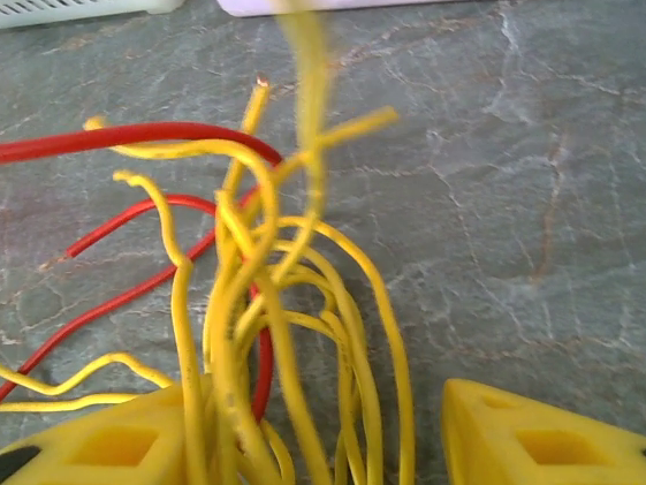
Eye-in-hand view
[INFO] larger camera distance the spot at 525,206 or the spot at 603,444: the spot at 525,206
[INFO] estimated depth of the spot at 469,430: 77 millimeters
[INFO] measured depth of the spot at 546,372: 94 millimeters
